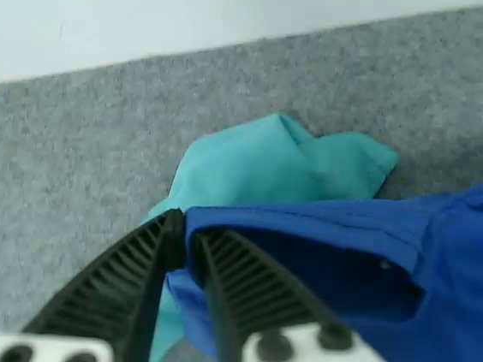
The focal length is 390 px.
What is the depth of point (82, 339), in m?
0.08
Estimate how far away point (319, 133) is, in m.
0.32
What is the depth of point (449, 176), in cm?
29.1
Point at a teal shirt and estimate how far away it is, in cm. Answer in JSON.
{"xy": [277, 165], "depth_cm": 25.2}
